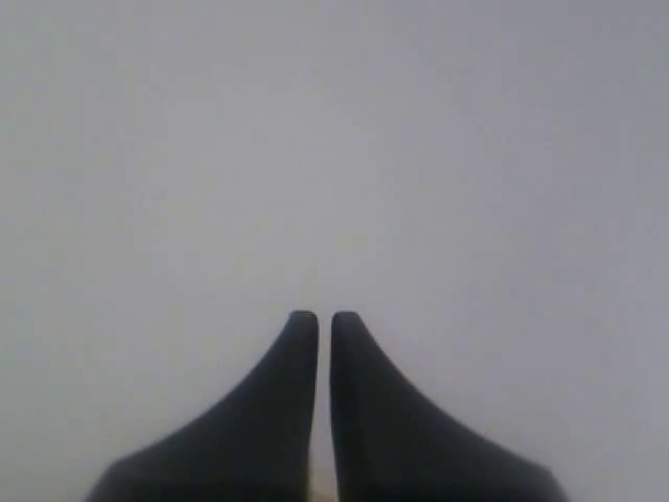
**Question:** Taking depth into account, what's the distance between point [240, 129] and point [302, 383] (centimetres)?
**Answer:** 22.5 centimetres.

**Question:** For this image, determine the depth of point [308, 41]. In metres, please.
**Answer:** 0.287 metres.

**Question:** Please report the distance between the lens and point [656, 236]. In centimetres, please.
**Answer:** 28.7 centimetres.

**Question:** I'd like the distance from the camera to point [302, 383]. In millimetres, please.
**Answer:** 81 millimetres.

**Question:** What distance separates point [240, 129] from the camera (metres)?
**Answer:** 0.287 metres.

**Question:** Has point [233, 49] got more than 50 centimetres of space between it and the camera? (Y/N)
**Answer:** N.

